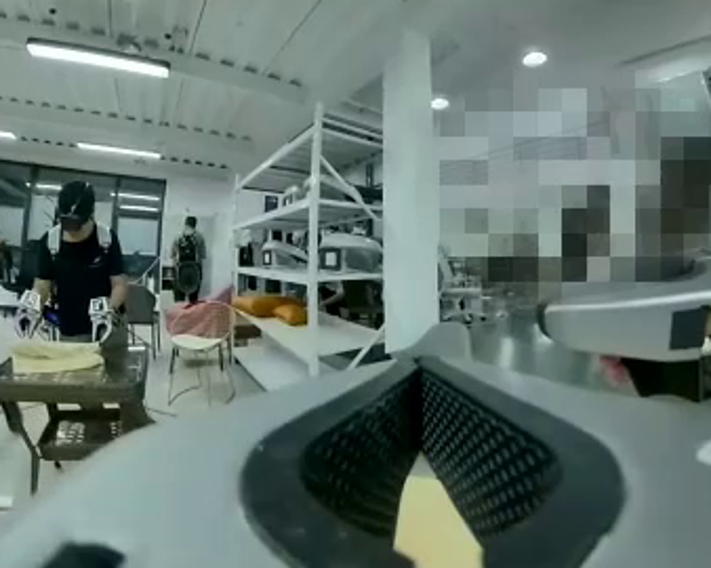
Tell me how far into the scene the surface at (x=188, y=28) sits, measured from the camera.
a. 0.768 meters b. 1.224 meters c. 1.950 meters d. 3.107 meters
c
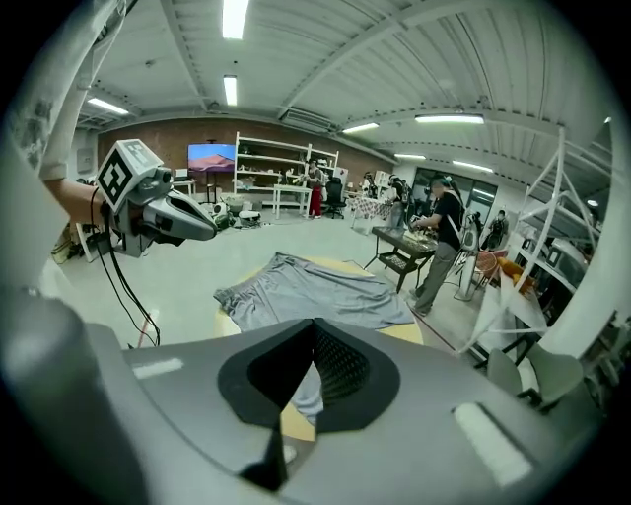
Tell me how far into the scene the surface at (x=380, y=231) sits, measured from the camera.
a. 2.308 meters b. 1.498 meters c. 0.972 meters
b
